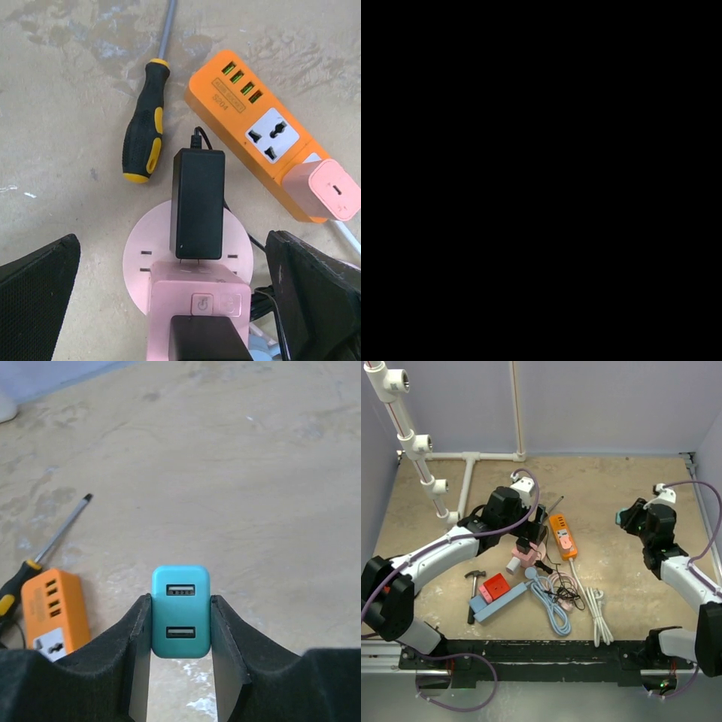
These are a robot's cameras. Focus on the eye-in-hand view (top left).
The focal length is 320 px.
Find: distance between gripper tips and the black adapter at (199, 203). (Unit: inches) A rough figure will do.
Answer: 2 in
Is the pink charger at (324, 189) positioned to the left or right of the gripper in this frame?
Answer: right
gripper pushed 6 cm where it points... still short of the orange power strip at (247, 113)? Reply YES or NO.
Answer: YES
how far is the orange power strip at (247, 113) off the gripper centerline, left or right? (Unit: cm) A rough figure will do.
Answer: right: 5 cm
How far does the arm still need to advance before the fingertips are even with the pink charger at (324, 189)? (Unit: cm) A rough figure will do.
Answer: 6 cm
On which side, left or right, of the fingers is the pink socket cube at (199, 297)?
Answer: right
